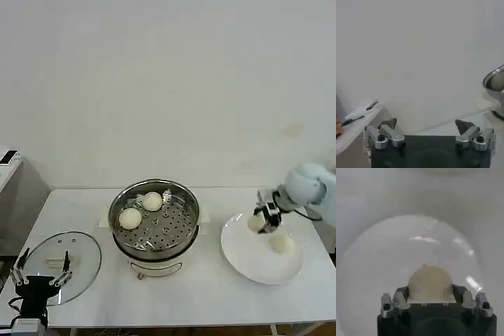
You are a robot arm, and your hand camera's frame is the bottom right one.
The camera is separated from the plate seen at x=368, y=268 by 30 centimetres.
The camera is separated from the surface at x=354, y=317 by 29 centimetres.
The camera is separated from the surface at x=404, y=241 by 32 centimetres.
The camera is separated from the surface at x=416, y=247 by 32 centimetres.
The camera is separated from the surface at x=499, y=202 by 38 centimetres.
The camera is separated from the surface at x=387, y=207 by 32 centimetres.
